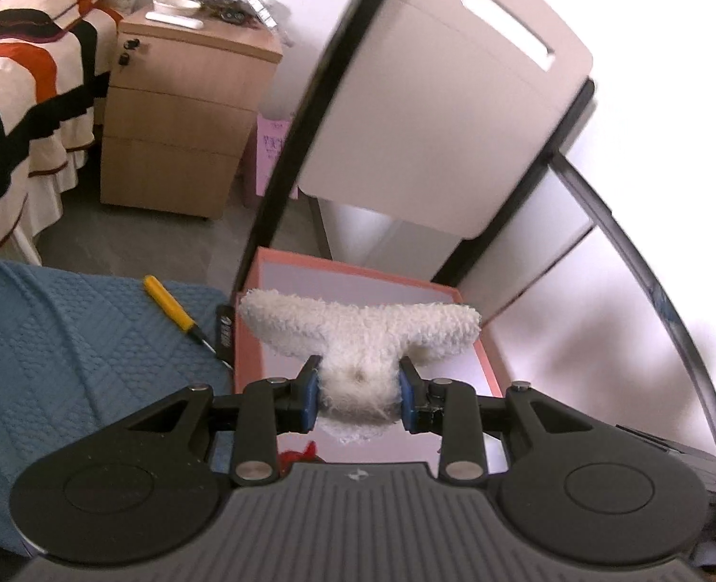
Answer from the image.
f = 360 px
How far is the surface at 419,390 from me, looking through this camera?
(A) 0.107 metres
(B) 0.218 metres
A
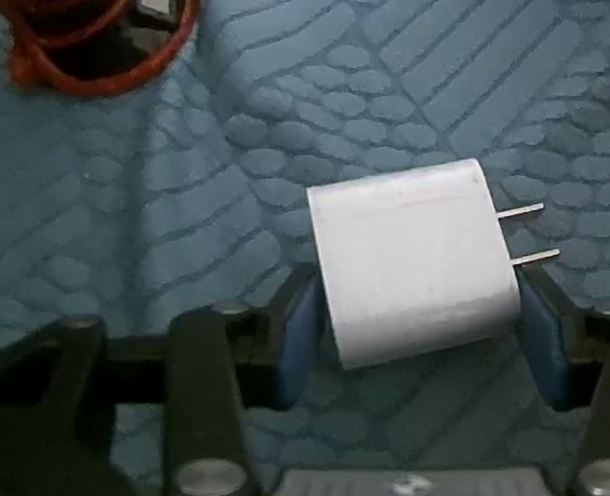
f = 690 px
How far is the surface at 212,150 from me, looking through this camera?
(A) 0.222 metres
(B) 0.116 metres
A
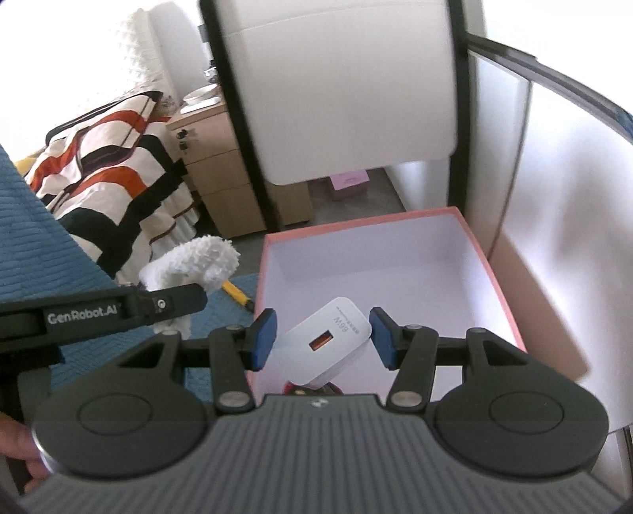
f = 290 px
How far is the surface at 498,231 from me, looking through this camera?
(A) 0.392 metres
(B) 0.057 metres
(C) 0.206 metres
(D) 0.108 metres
A
